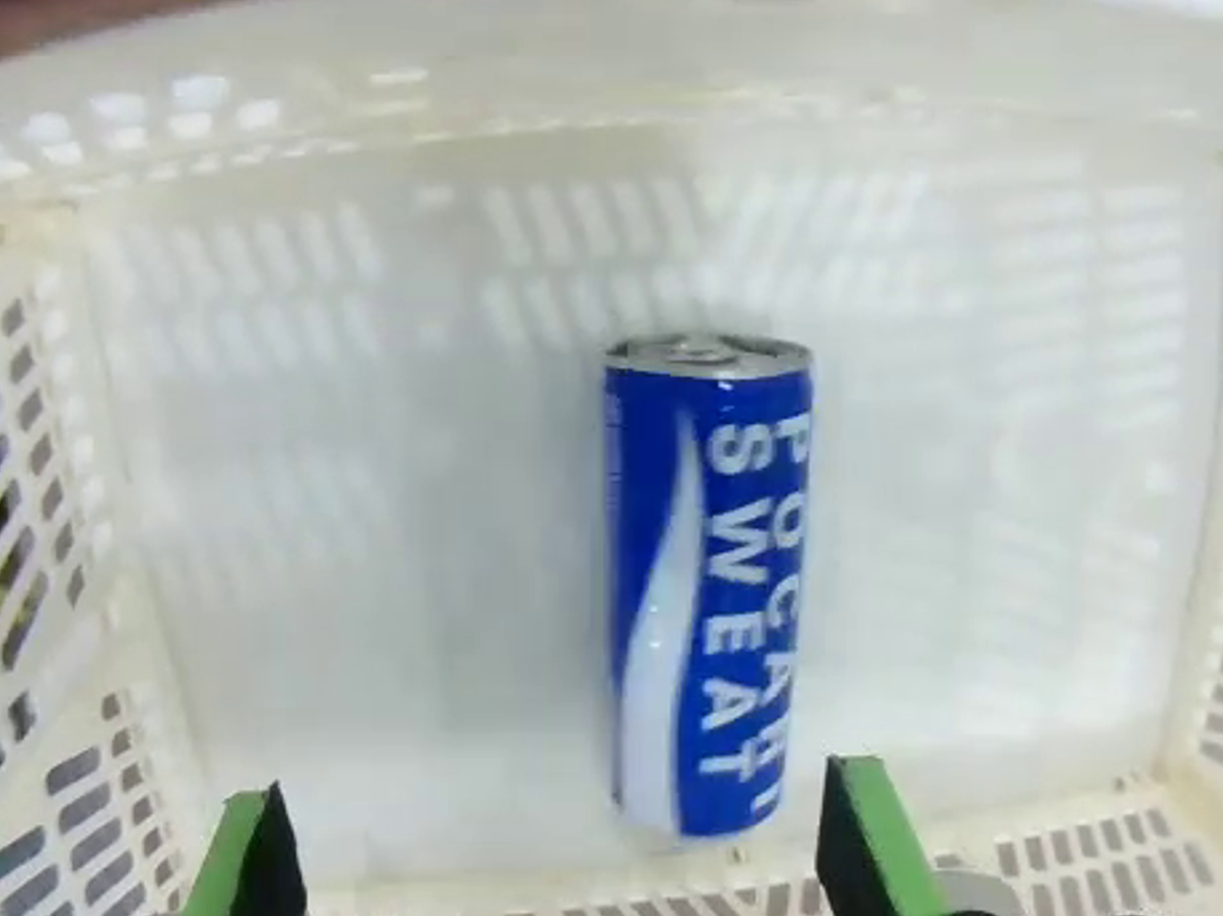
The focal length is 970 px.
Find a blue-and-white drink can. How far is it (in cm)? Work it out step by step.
Location: (711, 586)
Opposite edges: (610, 587), (802, 587)
Size in pixels = 802 - 610 = 192 px
Physical size ~ 5.1 cm
Depth = focal length * physical size / size in pixels = 970 * 5.1 / 192 = 25.8 cm
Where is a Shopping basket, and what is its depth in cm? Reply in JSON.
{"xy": [316, 367], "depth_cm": 26.0}
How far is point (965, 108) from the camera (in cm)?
23.2
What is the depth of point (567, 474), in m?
0.273
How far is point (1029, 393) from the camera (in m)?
0.264
